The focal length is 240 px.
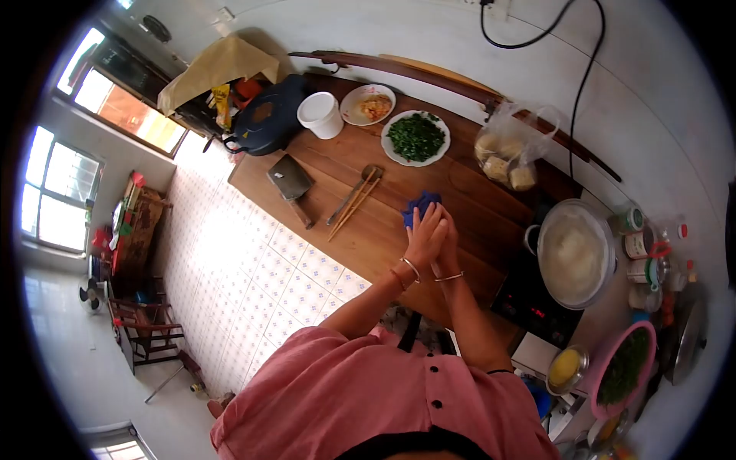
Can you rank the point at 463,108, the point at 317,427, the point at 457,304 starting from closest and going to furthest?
the point at 317,427 < the point at 457,304 < the point at 463,108

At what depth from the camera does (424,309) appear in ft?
2.017

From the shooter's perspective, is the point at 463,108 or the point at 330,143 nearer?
the point at 463,108

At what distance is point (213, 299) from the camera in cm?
167.6

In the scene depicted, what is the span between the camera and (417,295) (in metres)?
0.612

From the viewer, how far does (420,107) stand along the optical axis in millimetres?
700

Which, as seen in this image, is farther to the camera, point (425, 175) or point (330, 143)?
point (330, 143)

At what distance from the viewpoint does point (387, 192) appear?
0.678 metres

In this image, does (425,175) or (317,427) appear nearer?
(317,427)

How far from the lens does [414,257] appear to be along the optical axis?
403 millimetres

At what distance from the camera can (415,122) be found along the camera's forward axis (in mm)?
628

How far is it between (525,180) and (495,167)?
0.332 feet

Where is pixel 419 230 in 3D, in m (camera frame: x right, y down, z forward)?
(0.064, -0.009, 0.435)

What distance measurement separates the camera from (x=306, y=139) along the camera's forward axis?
0.780 meters

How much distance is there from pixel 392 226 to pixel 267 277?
1.327 m

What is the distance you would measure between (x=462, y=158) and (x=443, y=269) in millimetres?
389

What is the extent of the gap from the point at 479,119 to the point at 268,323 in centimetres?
180.1

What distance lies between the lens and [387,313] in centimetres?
72.0

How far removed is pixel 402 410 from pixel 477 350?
222 mm

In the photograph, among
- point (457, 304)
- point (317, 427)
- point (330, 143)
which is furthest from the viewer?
point (330, 143)

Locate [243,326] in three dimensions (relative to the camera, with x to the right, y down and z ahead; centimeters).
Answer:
(-115.7, 74.4, 158.6)

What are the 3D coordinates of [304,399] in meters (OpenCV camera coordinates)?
(-0.078, 0.161, 0.181)

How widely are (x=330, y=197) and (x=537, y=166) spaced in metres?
0.640
